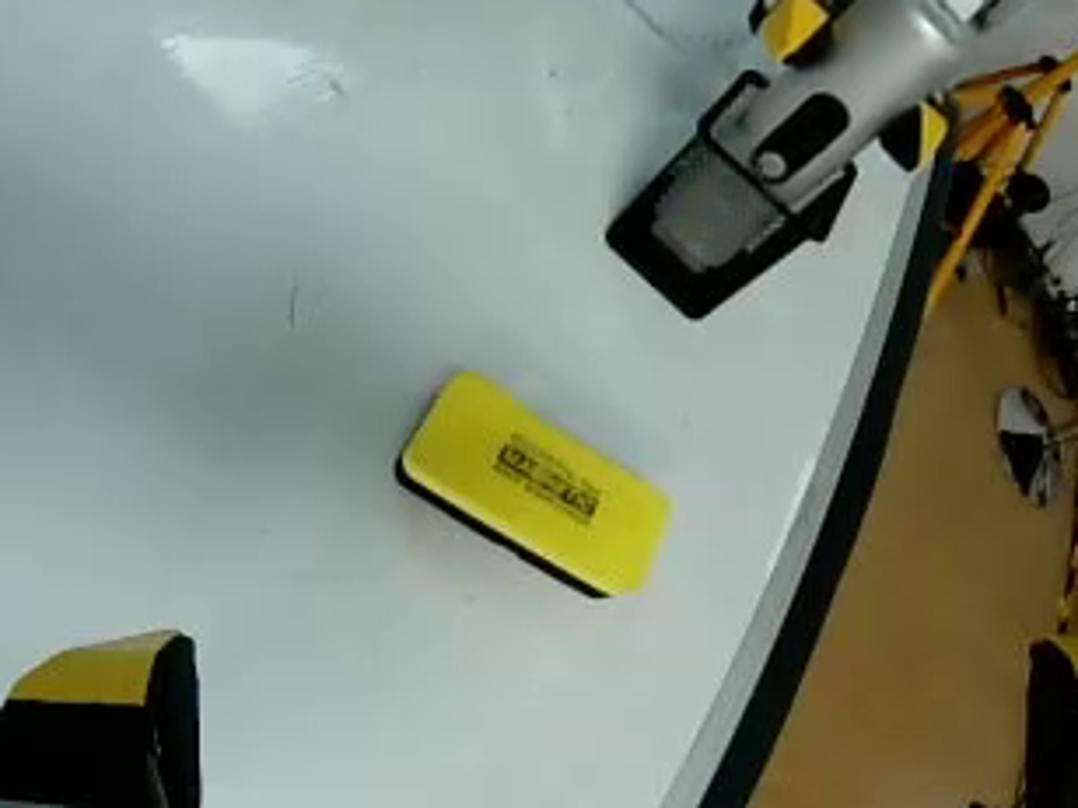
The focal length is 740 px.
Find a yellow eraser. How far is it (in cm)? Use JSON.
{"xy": [519, 480], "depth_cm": 27.9}
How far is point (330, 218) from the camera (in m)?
0.320
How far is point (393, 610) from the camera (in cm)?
26.2
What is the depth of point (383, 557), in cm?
26.9
